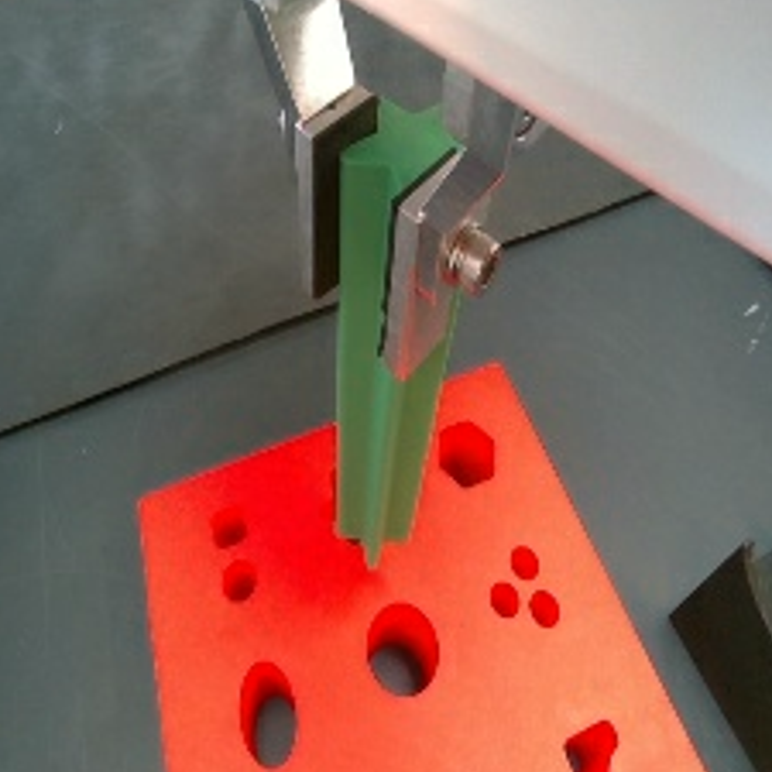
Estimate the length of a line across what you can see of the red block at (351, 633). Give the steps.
Actual size ≈ 23.4 cm
Opposite edges: (157, 654), (618, 605)
Size in pixels = √((618 - 157)² + (654 - 605)²) = 464 px
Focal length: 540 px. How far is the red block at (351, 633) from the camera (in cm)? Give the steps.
Distance = focal length × actual size / size in pixels = 540 × 23.4 / 464 = 27.2 cm
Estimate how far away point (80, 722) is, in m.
0.300
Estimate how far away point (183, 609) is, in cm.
27.7
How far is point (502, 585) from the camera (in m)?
0.281
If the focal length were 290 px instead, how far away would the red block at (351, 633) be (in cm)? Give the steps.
Distance = focal length × actual size / size in pixels = 290 × 23.4 / 464 = 14.6 cm
